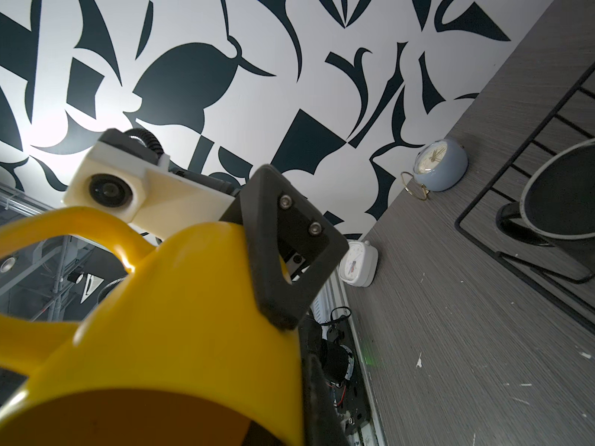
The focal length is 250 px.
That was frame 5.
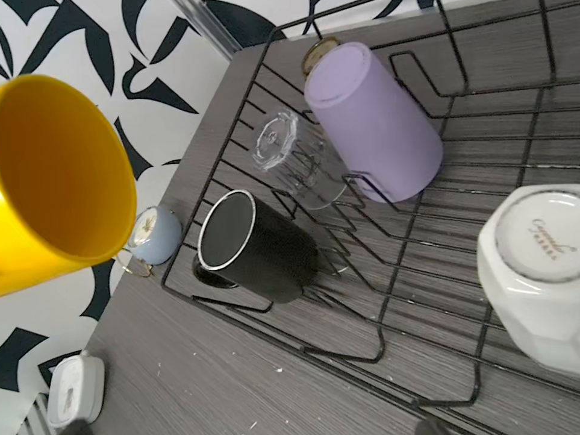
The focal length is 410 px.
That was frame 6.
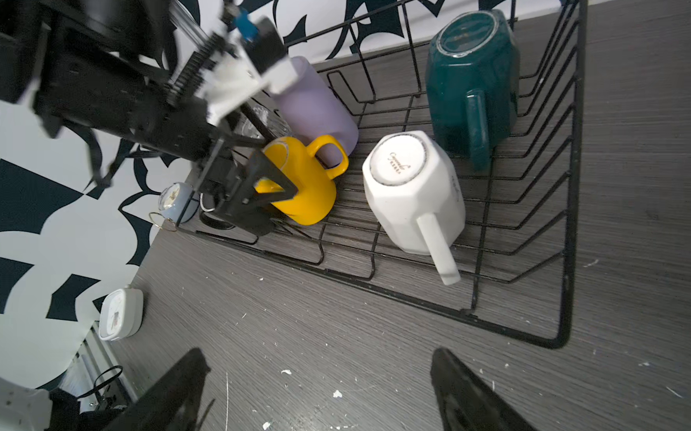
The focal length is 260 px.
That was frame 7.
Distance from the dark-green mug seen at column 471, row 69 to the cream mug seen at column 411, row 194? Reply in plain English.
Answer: Estimated: 11.7 cm.
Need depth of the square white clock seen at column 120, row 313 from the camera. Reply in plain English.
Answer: Maybe 49.3 cm.
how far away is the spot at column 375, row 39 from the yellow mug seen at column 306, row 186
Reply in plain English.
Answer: Roughly 38.5 cm.
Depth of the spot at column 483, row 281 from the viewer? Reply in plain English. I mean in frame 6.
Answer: It's roughly 23.8 cm from the lens.
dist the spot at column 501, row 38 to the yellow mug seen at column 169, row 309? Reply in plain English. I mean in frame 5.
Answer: Around 74.6 cm.
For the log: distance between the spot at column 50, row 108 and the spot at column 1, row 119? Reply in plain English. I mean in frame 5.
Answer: My estimate is 12.3 cm.
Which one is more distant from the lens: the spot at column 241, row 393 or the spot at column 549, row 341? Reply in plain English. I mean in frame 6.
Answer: That's the spot at column 241, row 393.
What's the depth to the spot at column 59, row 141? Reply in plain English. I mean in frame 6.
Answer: Estimated at 17.8 cm.
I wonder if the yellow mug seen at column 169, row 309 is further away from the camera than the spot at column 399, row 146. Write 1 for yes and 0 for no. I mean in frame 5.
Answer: 0
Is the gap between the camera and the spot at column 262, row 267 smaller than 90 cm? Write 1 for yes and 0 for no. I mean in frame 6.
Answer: 1
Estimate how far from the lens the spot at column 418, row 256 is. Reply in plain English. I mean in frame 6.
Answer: About 39.3 cm.
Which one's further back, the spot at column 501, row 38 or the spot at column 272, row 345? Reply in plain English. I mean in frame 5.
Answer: The spot at column 501, row 38 lies farther out.
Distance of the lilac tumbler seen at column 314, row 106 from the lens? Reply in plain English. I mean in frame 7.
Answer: Looks like 32.1 cm.
